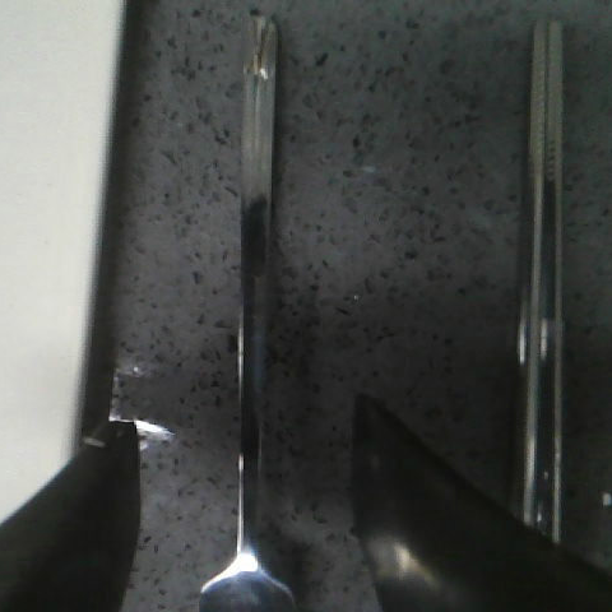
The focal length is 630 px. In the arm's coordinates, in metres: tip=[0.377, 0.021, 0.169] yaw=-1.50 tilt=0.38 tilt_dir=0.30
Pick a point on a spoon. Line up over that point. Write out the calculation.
Spoon: pixel (245, 587)
Spot straight below the gripper: (269, 412)
Offset right in the image ≈ -0.007 m
Offset up in the image ≈ -0.046 m
Image right, in the arm's axes = (cos(yaw), sin(yaw)) = (cos(-1.50), sin(-1.50)) = (0.071, -0.997)
Image up, in the arm's axes = (-sin(yaw), cos(yaw)) = (0.997, 0.071)
Move = offset right × image right + offset up × image up = -0.007 × (0.071, -0.997) + (-0.046) × (0.997, 0.071) = (-0.046, 0.004) m
Goal = tip + move = (0.377, 0.021) + (-0.046, 0.004) = (0.331, 0.025) m
Length of the move = √((-0.046)² + 0.004²) = 0.046 m
Lined up already (within 0.02 m)? 0.046 ≥ 0.02, so no
